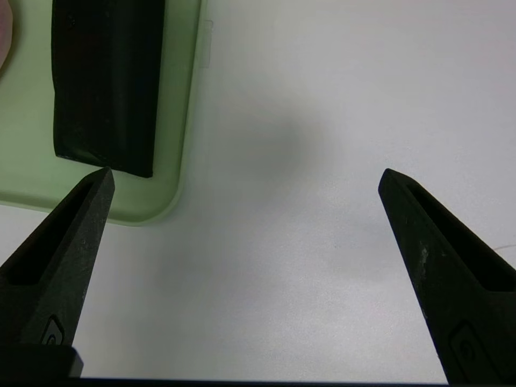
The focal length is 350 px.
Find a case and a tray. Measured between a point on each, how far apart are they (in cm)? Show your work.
Case: at (105, 80), depth: about 20.1 cm
Tray: at (30, 172), depth: about 25.1 cm
Offset across the image: about 8.6 cm
Depth offset = 25.1 - 20.1 = 5.0 cm
Distance = sqrt(offset across the image^2 + depth offset^2) = sqrt(8.6^2 + 5.0^2) = 9.9 cm
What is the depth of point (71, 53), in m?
0.21
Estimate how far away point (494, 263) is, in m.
0.08
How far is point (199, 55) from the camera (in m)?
0.23
